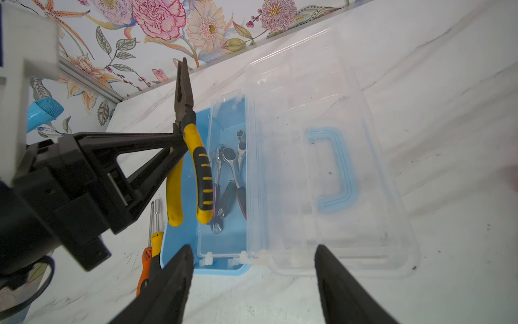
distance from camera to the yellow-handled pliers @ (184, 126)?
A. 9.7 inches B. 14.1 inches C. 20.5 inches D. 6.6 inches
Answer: D
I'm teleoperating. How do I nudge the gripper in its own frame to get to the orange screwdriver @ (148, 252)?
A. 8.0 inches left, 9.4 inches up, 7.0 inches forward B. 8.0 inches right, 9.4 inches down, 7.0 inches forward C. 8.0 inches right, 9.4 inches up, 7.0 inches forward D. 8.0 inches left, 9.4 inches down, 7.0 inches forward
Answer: D
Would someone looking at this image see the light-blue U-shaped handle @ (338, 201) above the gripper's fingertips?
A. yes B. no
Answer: A
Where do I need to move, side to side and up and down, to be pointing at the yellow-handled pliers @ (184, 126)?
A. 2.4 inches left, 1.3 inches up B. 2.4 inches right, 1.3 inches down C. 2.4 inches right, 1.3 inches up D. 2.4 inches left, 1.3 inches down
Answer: A
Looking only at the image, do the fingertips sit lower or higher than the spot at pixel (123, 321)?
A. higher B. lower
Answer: A
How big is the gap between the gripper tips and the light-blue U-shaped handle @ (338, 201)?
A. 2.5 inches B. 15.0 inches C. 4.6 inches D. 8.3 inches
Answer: D
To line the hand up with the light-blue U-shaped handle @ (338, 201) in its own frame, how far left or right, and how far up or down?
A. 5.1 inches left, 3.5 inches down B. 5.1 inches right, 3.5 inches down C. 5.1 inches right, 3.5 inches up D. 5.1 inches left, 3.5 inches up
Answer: B
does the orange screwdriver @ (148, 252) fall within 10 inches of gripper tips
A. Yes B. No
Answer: B
